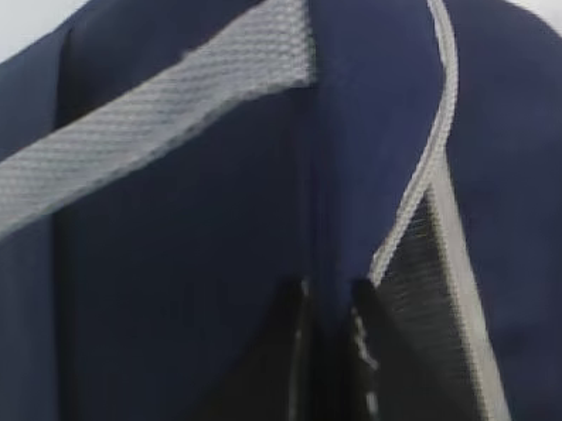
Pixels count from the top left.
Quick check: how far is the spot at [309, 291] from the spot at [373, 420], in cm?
3.4 centimeters
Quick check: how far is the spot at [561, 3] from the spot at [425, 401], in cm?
53.5 centimeters
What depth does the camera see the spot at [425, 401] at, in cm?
8.1 centimeters
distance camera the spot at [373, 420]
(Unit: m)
0.078 meters
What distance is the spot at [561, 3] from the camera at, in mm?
538 millimeters
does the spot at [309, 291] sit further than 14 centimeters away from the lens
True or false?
false
